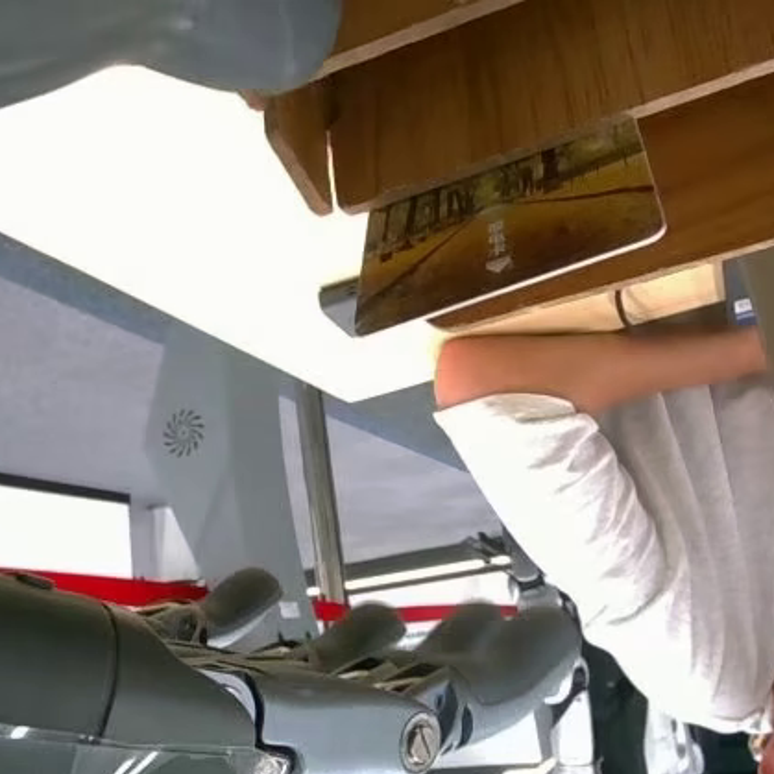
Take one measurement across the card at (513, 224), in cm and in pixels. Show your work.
True span ≈ 4.9 cm
Edges: (361, 279), (651, 175)
Apparent span = √((651 - 361)² + (279 - 175)²) = 308 px
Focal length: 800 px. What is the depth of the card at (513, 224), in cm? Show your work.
Depth = focal length · true span / apparent span = 800 · 4.9 / 308 = 12.7 cm
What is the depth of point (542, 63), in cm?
13.4
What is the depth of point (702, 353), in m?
0.55
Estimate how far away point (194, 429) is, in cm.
135.5
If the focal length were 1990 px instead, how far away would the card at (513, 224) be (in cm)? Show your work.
Depth = focal length · true span / apparent span = 1990 · 4.9 / 308 = 31.7 cm
